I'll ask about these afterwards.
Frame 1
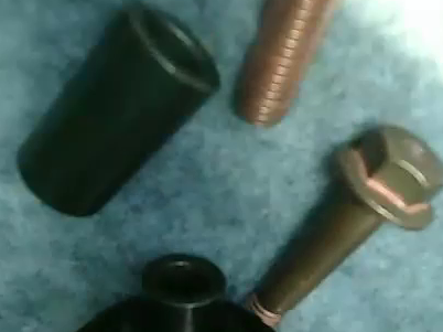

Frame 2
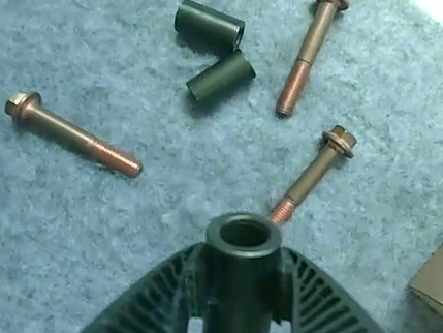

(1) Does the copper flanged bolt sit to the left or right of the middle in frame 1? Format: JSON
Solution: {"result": "right"}
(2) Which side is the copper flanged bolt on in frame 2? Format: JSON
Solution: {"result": "left"}
